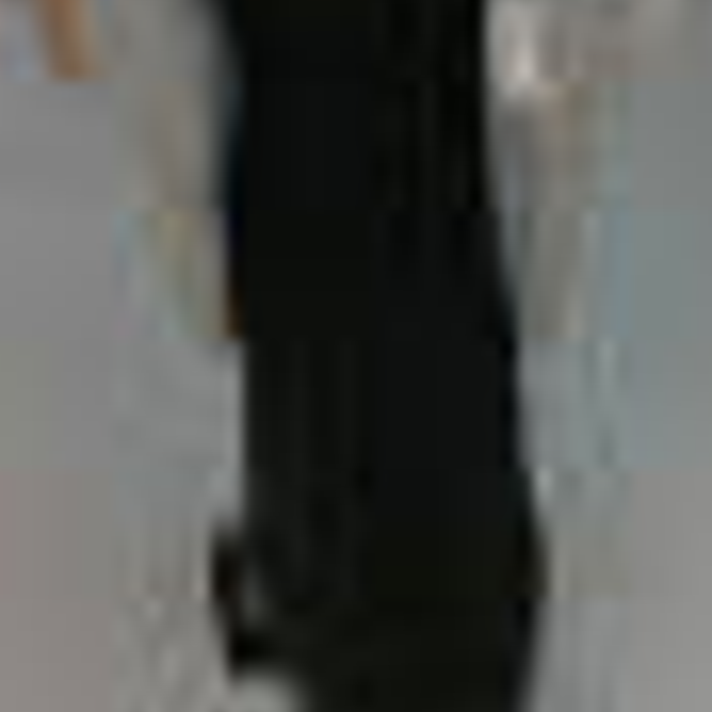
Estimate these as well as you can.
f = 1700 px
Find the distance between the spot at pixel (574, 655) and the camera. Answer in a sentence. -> Judging by eye, the spot at pixel (574, 655) is 26.2 cm from the camera.
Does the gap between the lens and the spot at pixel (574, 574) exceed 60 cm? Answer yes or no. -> No
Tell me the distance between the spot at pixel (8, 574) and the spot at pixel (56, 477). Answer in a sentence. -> The segment joining the spot at pixel (8, 574) and the spot at pixel (56, 477) has a length of 1.6 cm.
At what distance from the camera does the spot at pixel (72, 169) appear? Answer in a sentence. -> The spot at pixel (72, 169) appears at a camera distance of 23.5 cm.
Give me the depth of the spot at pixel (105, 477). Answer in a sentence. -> In this image, the depth of the spot at pixel (105, 477) is roughly 24.8 cm.
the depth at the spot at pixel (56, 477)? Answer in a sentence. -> The estimated depth of the spot at pixel (56, 477) from the camera is 24.8 cm.
